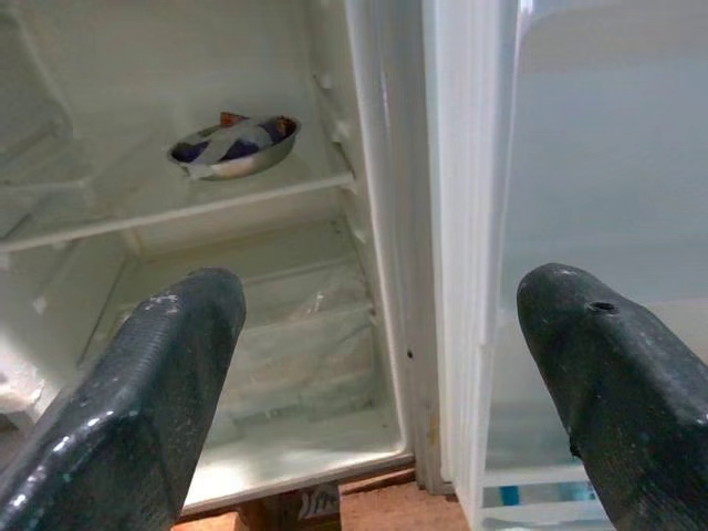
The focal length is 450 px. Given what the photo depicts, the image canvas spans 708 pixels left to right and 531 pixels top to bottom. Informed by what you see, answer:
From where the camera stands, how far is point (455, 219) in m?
0.304

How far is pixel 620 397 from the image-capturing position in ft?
0.220

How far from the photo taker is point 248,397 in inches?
25.96

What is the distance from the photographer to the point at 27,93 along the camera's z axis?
1.858ft

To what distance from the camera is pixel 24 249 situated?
0.509 m

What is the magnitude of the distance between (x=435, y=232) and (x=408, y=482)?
472 mm

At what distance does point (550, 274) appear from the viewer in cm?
9.4

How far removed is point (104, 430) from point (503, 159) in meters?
0.234

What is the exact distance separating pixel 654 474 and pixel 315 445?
2.233 feet

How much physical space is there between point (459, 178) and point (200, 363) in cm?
23.4

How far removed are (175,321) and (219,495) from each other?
2.245 ft

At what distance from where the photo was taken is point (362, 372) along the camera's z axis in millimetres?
674

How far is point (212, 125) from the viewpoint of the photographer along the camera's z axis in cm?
63.5

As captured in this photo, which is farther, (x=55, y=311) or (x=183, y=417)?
(x=55, y=311)

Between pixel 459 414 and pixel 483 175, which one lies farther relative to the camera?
pixel 459 414

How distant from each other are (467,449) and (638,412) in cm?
42.9

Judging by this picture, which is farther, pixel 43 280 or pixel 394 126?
pixel 43 280

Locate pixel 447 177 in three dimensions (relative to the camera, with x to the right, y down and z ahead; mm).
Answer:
(61, -58, 297)

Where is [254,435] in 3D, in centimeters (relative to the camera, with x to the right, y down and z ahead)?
(-15.8, 26.9, 71.1)

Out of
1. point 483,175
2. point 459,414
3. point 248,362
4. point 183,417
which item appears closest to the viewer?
point 183,417

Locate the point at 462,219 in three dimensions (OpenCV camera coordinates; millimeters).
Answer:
(70, -30, 292)

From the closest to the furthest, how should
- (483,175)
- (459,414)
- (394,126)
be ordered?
(483,175), (394,126), (459,414)

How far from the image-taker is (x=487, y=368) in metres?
0.365
